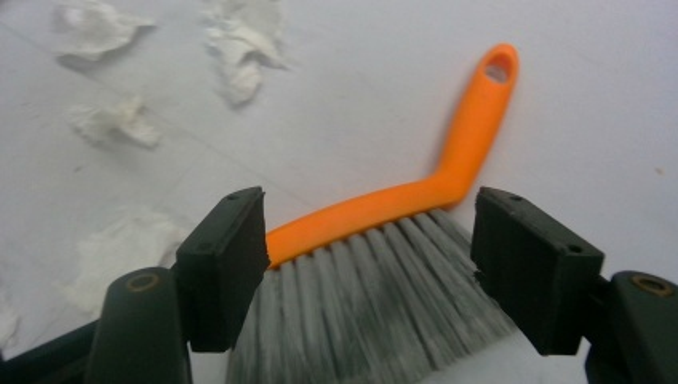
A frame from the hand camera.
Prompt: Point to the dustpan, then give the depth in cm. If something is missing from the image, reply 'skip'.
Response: skip

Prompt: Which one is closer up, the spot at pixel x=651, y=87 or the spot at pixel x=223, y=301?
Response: The spot at pixel x=223, y=301 sits closer.

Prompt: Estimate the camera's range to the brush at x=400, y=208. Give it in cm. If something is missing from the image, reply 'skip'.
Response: 16 cm or so.

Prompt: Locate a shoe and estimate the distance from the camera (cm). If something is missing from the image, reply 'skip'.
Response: skip

